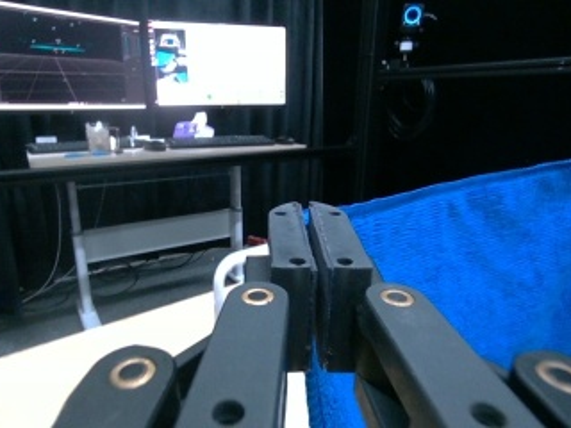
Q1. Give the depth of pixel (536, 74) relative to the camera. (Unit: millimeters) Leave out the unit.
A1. 1127

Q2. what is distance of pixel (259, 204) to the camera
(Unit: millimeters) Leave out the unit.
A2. 2548

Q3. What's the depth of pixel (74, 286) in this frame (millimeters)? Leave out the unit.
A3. 1875

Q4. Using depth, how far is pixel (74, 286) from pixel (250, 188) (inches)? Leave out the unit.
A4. 45.3

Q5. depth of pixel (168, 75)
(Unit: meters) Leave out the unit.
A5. 1.621

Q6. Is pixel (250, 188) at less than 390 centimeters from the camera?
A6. yes

